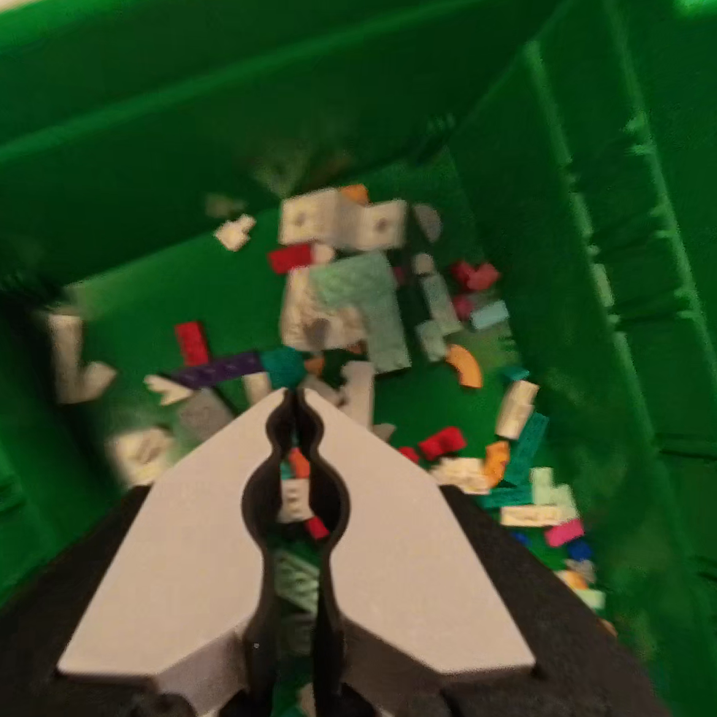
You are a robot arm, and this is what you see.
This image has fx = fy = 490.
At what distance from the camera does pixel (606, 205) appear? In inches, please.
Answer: 6.7 inches
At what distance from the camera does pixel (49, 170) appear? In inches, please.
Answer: 4.8 inches
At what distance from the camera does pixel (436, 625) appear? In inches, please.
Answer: 2.6 inches
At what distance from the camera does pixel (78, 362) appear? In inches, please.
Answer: 6.9 inches
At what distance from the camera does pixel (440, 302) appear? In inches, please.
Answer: 8.3 inches
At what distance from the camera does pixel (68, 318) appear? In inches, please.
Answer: 6.8 inches
